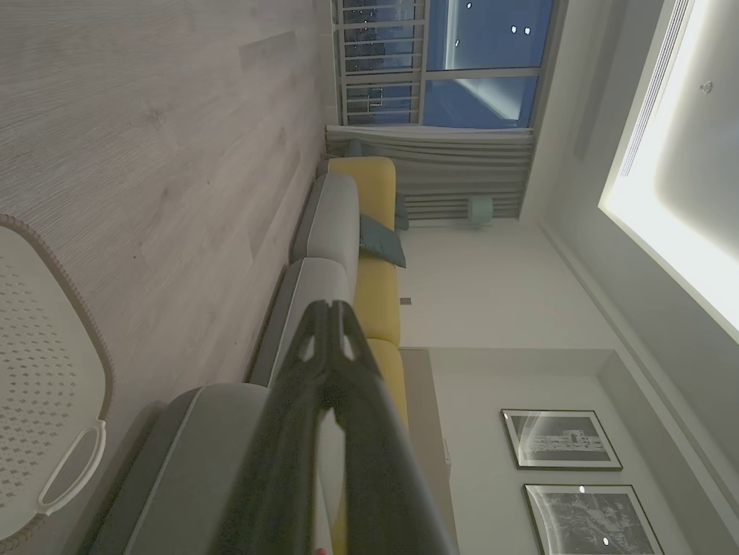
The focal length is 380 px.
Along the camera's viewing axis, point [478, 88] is 399 cm out.
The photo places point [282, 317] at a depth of 165 cm.
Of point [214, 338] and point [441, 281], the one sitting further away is point [441, 281].
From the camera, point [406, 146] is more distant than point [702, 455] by 165 cm.
